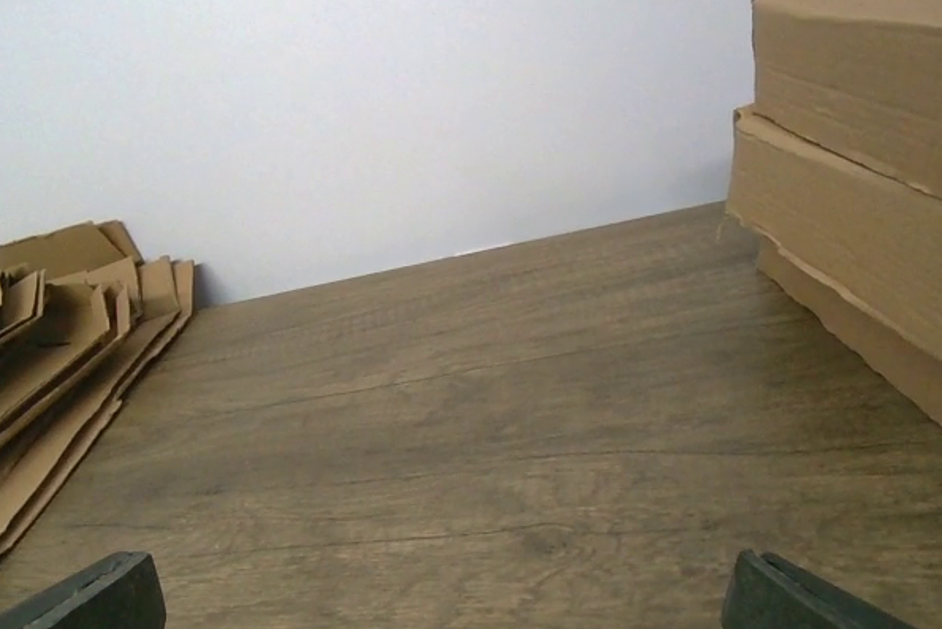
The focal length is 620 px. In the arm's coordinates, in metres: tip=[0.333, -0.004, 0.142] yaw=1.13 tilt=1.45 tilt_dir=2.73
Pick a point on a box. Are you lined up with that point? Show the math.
Box: pixel (863, 232)
Where the gripper would land if lowered vertically: below the image
Error right in the image: about 0.161 m
Error up in the image: about 0.173 m
Image right, in the arm's axes = (cos(yaw), sin(yaw)) = (cos(1.13), sin(1.13)) = (0.427, 0.904)
Image up, in the arm's axes = (-sin(yaw), cos(yaw)) = (-0.904, 0.427)
Move = error right * image right + error up * image up = 0.161 * (0.427, 0.904) + 0.173 * (-0.904, 0.427) = (-0.088, 0.219) m
New position = tip + move = (0.333, -0.004) + (-0.088, 0.219) = (0.245, 0.215) m
Distance to move = sqrt((-0.088)^2 + 0.219^2) = 0.236 m
Lined up (within 0.02 m)? 0.236 >= 0.02, so no
